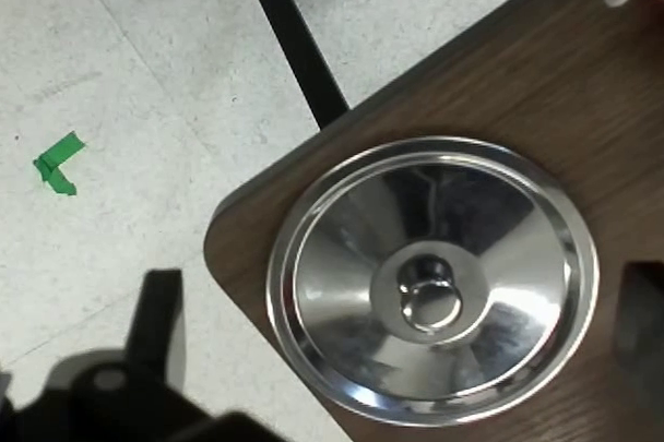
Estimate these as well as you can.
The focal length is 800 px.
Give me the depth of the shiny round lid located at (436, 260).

24.0 centimetres

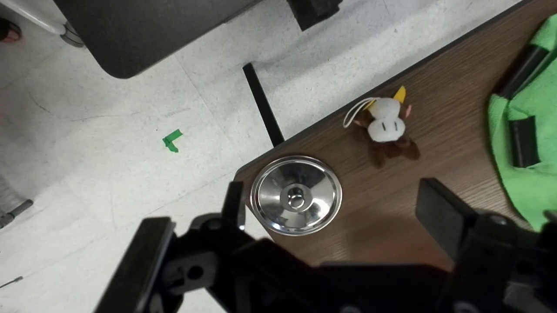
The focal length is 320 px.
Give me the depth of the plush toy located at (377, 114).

28.1 centimetres

